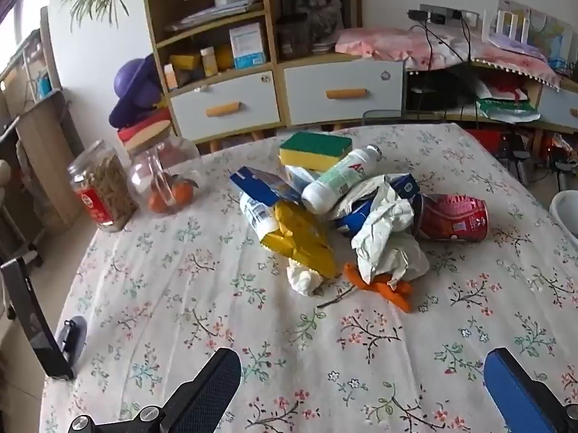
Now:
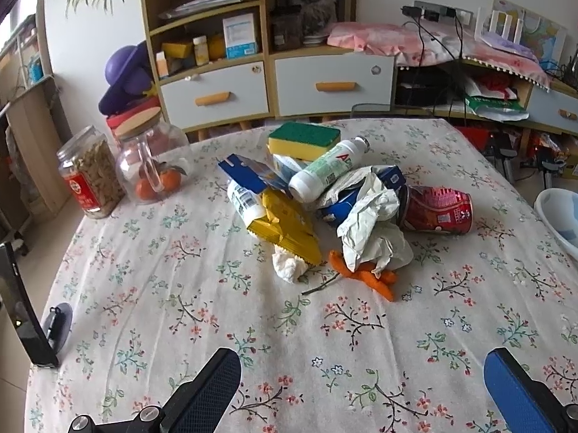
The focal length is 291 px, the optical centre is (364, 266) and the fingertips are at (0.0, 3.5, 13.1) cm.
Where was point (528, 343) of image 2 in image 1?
[546, 351]
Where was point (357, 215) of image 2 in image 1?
[371, 227]
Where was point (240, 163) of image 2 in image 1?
[252, 175]
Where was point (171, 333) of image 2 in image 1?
[186, 347]
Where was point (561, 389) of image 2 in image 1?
out of view
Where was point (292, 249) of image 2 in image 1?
[306, 262]
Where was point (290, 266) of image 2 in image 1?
[305, 279]
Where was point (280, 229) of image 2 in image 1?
[293, 242]
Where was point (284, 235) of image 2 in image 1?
[297, 248]
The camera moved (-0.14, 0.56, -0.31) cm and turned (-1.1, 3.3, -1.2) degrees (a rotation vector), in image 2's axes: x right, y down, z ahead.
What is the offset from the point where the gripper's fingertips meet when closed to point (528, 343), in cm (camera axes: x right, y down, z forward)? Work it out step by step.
In image 1: (546, 351)
Lens distortion: too large to triangulate
Depth by eye ≈ 24.4 cm
Right of the camera ≈ 16.0 cm
Down from the camera ≈ 7.5 cm
Offset = (right, down, depth) - fingertips = (16.0, 7.5, 24.4) - (0.0, 3.5, 13.1) = (16.0, 4.0, 11.3) cm
Between the fingers? no
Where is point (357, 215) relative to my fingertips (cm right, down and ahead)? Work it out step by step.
In image 1: (371, 227)
Lens distortion: small
Corrected for the turn = (371, 227) rotated by (1.1, -3.3, 1.2) degrees = (355, 221)
Disparity in y = 221 - 215 = 6 px, too small to triangulate
Depth by eye ≈ 25.3 cm
Right of the camera = (x - centre x) × depth / focal length = (357 - 364) × 25.3 / 291 = -0.6 cm
Down from the camera = (y - centre y) × depth / focal length = (215 - 266) × 25.3 / 291 = -4.4 cm
Offset = (right, down, depth) - fingertips = (-0.6, -4.4, 25.3) - (0.0, 3.5, 13.1) = (-0.6, -7.9, 12.2) cm
Between the fingers? no
